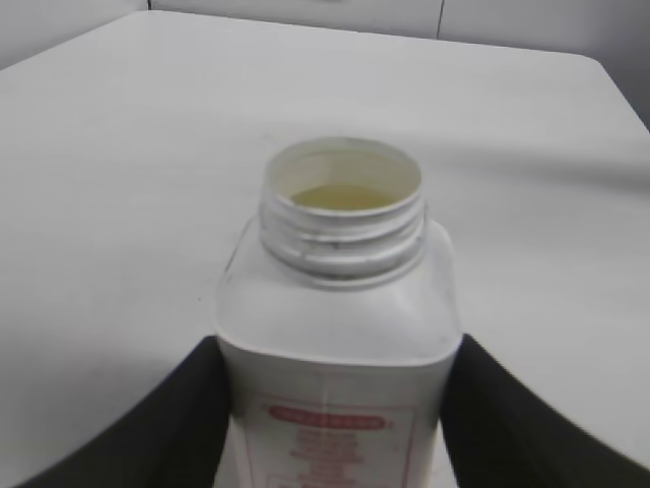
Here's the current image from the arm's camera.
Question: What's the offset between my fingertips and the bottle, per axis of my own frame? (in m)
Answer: right 0.000; up 0.020; back 0.013

